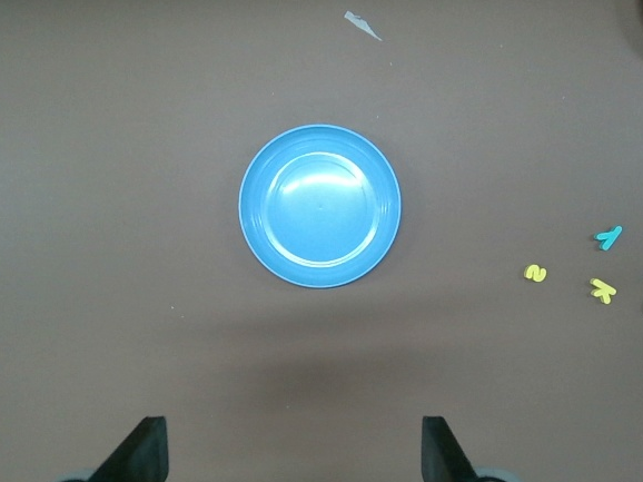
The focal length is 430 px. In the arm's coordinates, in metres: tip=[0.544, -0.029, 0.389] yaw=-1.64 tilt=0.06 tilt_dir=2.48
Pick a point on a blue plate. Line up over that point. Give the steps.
Blue plate: pixel (320, 196)
Spot straight below the gripper: (324, 271)
Gap right in the image ≈ -0.002 m
Gap up in the image ≈ 0.093 m
Image right, in the arm's axes = (cos(yaw), sin(yaw)) = (cos(-1.64), sin(-1.64)) = (-0.069, -0.998)
Image up, in the arm's axes = (-sin(yaw), cos(yaw)) = (0.998, -0.069)
Move = gap right × image right + gap up × image up = -0.002 × (-0.069, -0.998) + 0.093 × (0.998, -0.069) = (0.093, -0.004) m
Goal = tip + move = (0.544, -0.029) + (0.093, -0.004) = (0.637, -0.033) m
Length of the move = √(0.093² + (-0.004)²) = 0.093 m
Already lined up (within 0.02 m)? 0.093 ≥ 0.02, so no
